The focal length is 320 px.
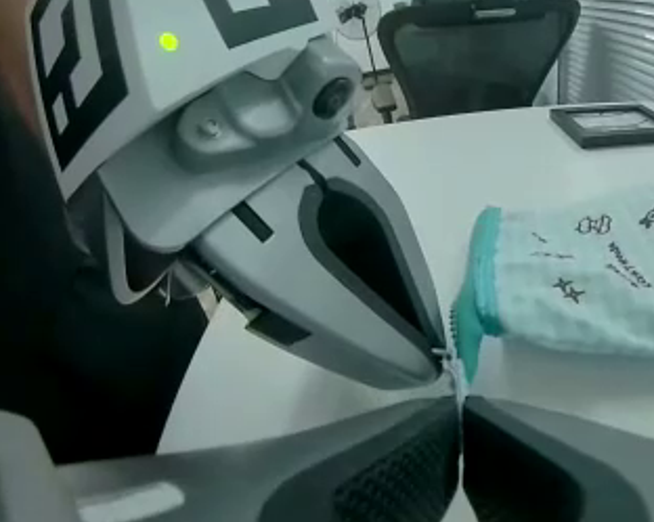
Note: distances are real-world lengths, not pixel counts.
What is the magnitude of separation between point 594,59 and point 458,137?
2.061 feet

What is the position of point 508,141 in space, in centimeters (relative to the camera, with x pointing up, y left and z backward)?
(15.4, -21.8, -33.7)

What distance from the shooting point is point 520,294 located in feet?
0.463

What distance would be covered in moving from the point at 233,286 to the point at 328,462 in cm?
8.2

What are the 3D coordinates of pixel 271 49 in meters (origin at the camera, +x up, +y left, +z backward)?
(0.073, 0.025, -0.106)

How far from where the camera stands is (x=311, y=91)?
118 millimetres

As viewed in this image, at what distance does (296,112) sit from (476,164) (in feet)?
0.885

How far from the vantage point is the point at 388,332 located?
0.130 meters

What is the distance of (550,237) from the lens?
156mm

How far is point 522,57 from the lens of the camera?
63.3 centimetres

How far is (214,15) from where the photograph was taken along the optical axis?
8.4 centimetres

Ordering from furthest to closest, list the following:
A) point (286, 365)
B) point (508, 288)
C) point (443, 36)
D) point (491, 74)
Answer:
point (491, 74), point (443, 36), point (286, 365), point (508, 288)

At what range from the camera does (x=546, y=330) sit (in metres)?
0.127

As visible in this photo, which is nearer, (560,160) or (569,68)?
(560,160)

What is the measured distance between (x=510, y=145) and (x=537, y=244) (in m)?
0.239

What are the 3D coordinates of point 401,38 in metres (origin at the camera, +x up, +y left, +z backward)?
(0.529, -0.137, -0.655)

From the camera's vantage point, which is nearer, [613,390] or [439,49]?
[613,390]

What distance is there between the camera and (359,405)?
0.573 ft

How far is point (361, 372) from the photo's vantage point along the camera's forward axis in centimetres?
13.6

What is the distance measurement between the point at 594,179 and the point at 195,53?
1.077 feet

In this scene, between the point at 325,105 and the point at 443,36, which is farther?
the point at 443,36

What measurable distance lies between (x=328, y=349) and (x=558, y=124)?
1.388ft

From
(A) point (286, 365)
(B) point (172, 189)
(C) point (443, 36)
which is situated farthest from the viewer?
(C) point (443, 36)
